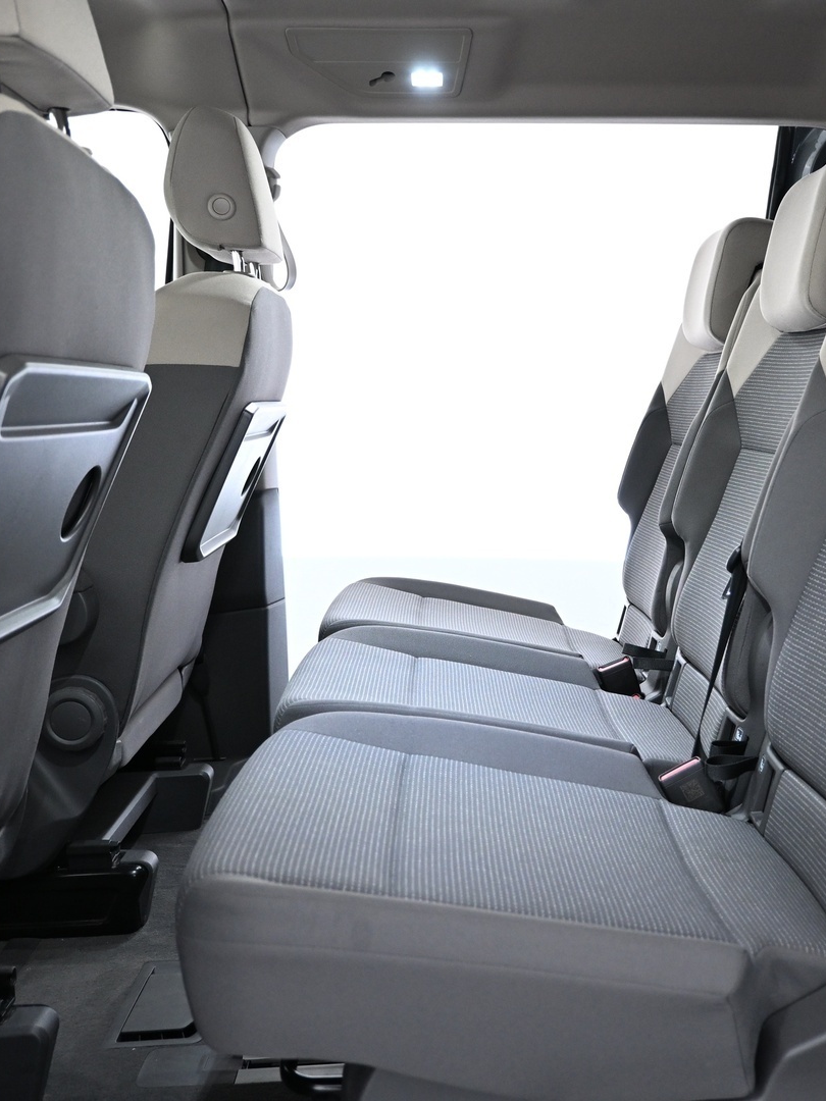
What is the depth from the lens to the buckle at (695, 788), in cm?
120.2
